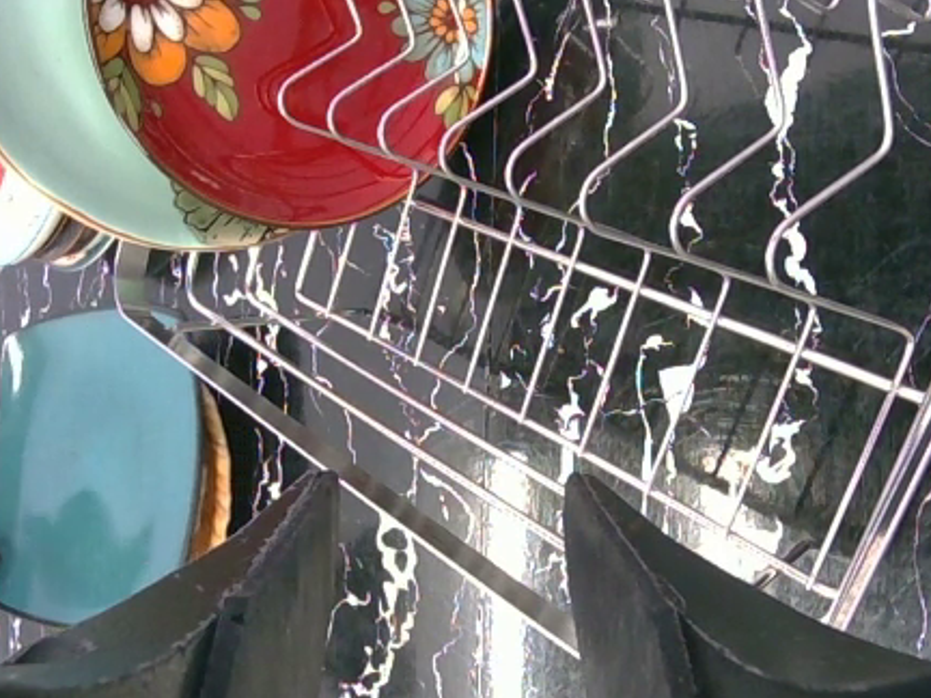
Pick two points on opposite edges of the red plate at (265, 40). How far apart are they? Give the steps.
Physical size ≈ 15.4 cm
Edge pixels: (93, 40), (488, 40)
Apparent size = 488 - 93 = 395 px
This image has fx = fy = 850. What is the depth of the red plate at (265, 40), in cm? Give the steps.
Distance = focal length * physical size / apparent size = 850 * 15.4 / 395 = 33.1 cm
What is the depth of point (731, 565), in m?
0.294
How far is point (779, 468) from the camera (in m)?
0.284
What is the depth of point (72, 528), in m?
0.492
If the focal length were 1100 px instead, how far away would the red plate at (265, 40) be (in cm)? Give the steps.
Distance = focal length * physical size / apparent size = 1100 * 15.4 / 395 = 42.9 cm
